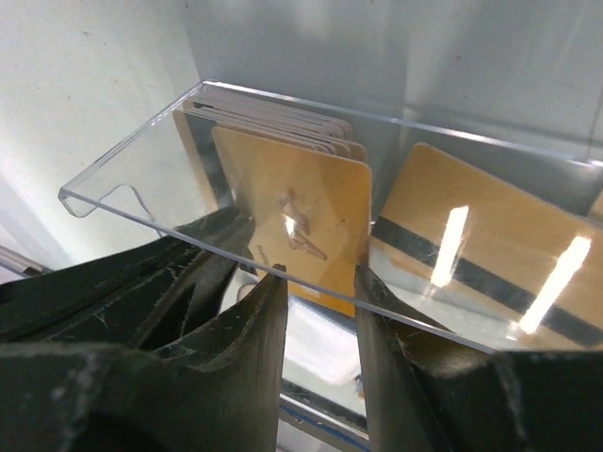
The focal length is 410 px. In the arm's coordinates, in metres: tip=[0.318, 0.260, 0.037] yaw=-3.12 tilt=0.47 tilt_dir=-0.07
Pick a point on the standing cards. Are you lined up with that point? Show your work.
Standing cards: pixel (296, 212)
Spot straight below the gripper: (349, 227)
Offset right in the image ≈ -0.009 m
Offset up in the image ≈ 0.027 m
Image right, in the arm's axes = (cos(yaw), sin(yaw)) = (cos(-3.12), sin(-3.12)) = (-1.000, -0.022)
Image up, in the arm's axes = (-sin(yaw), cos(yaw)) = (0.022, -1.000)
Move = offset right * image right + offset up * image up = -0.009 * (-1.000, -0.022) + 0.027 * (0.022, -1.000) = (0.010, -0.027) m
Goal = tip + move = (0.318, 0.260) + (0.010, -0.027) = (0.328, 0.233) m
Distance to move = sqrt(0.010^2 + (-0.027)^2) = 0.029 m
Lined up (within 0.02 m)? 0.029 >= 0.02, so no
